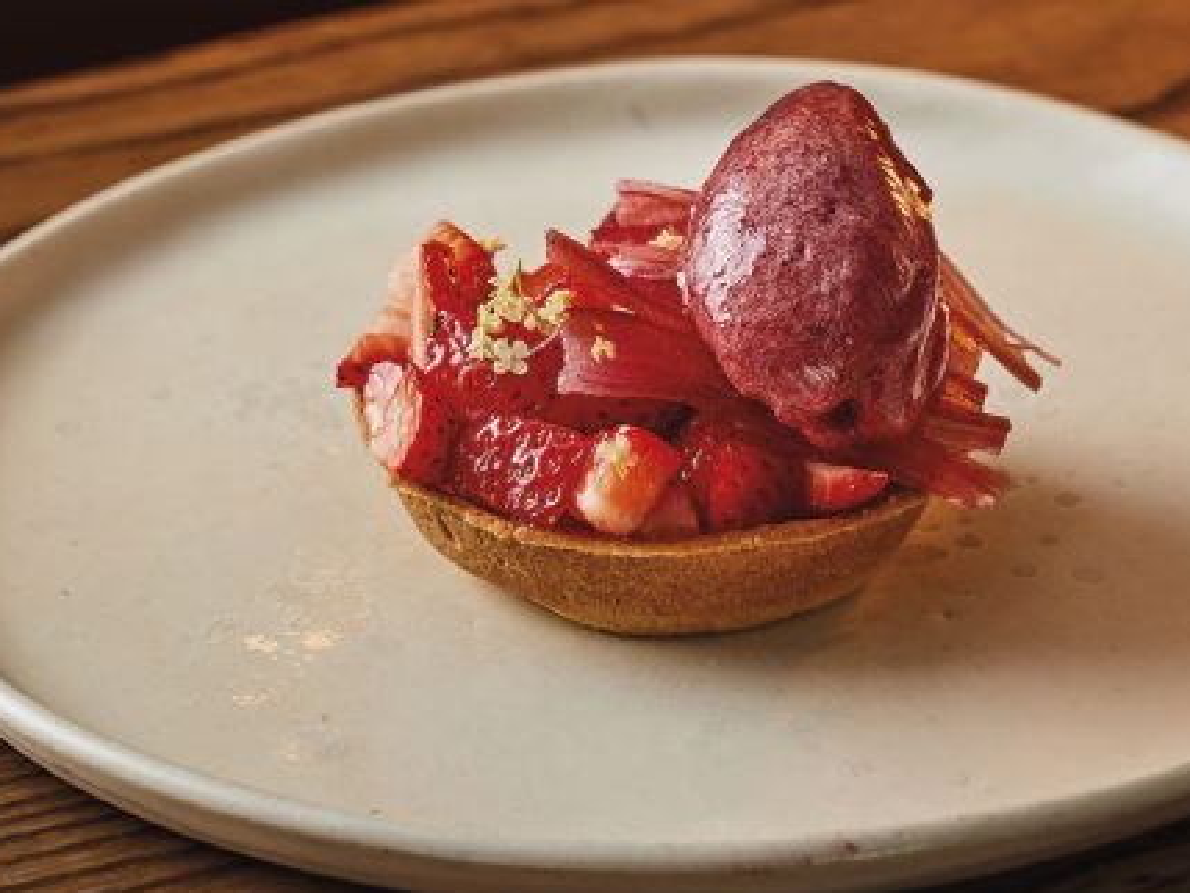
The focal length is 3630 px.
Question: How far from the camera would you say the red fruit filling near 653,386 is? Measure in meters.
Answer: about 0.508 meters

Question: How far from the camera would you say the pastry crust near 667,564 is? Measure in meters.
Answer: about 0.500 meters

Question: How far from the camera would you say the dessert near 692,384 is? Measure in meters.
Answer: about 0.510 meters

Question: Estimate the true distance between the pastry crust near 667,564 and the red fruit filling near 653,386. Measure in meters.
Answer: about 0.026 meters

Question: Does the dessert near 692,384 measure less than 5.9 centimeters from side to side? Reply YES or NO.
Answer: NO

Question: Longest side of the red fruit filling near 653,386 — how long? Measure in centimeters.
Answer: about 9.4 centimeters

